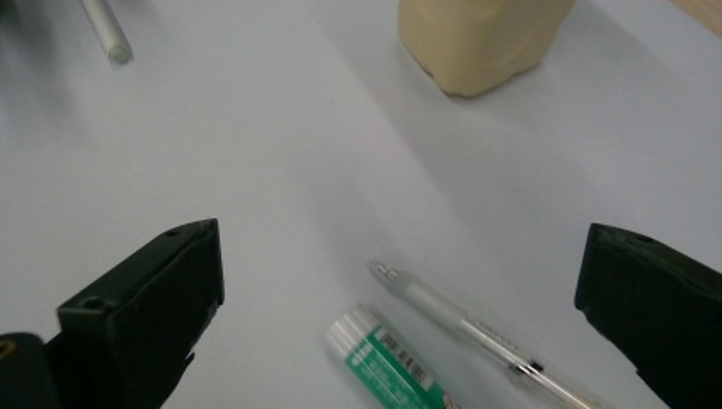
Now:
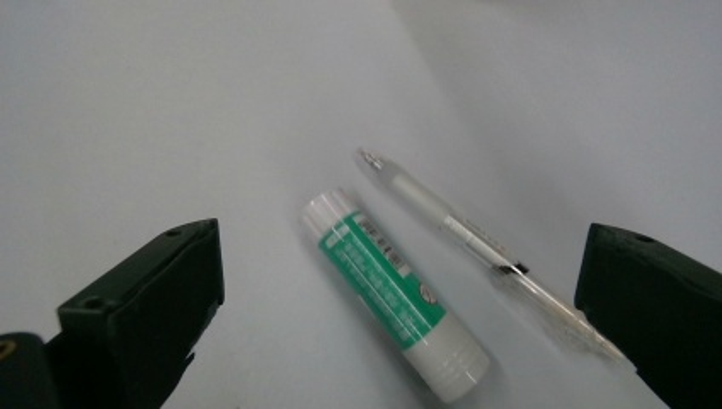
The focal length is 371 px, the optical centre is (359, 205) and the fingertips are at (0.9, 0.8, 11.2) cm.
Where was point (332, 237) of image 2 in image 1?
[358, 356]
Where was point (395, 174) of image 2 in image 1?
[409, 282]
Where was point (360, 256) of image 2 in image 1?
[384, 372]
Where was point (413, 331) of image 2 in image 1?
out of view
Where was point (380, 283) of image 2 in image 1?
[406, 398]
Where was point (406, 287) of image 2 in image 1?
[430, 400]
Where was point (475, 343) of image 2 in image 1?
out of view
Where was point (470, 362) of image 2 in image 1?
out of view
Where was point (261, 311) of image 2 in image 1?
out of view
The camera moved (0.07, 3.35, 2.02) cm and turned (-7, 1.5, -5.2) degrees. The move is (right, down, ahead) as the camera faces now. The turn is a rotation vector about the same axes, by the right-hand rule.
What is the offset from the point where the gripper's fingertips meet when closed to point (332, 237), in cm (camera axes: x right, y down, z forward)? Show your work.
In image 1: (358, 356)
Lens distortion: small
Corrected for the turn = (358, 356) rotated by (7, -1.5, 5.2) degrees = (337, 304)
Shift in y = 304 - 237 = 67 px
Pixels from centre = 304 - 205 = 99 px
Depth = (focal length * move down - pixels from centre * move ahead) / shift = (371 * 3.35 - 99 * 2.02) / 67 = (1242.85 - 199.98) / 67 = 1042.87 / 67 = 15.6 cm
Right of the camera = (x - centre x) * depth / focal length = (332 - 359) * 15.6 / 371 = -1.1 cm
Down from the camera = (y - centre y) * depth / focal length = (237 - 205) * 15.6 / 371 = 1.3 cm
From the fingertips = (right, down, depth) - fingertips = (-1.1, 1.3, 15.6) - (0.9, 0.8, 11.2) = (-2.0, 0.5, 4.4) cm
Between the fingers? no
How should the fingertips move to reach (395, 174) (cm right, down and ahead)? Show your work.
In image 1: (409, 282)
Lens distortion: small
Corrected for the turn = (409, 282) rotated by (7, -1.5, 5.2) degrees = (393, 239)
Shift in y = 239 - 174 = 65 px
Pixels from centre = 239 - 205 = 34 px
Depth = (focal length * move down - pixels from centre * move ahead) / shift = (371 * 3.35 - 34 * 2.02) / 65 = (1242.85 - 68.68) / 65 = 1174.17 / 65 = 18.1 cm
Right of the camera = (x - centre x) * depth / focal length = (395 - 359) * 18.1 / 371 = 1.8 cm
Down from the camera = (y - centre y) * depth / focal length = (174 - 205) * 18.1 / 371 = -1.5 cm
From the fingertips = (right, down, depth) - fingertips = (1.8, -1.5, 18.1) - (0.9, 0.8, 11.2) = (0.9, -2.3, 6.9) cm
Between the fingers? no
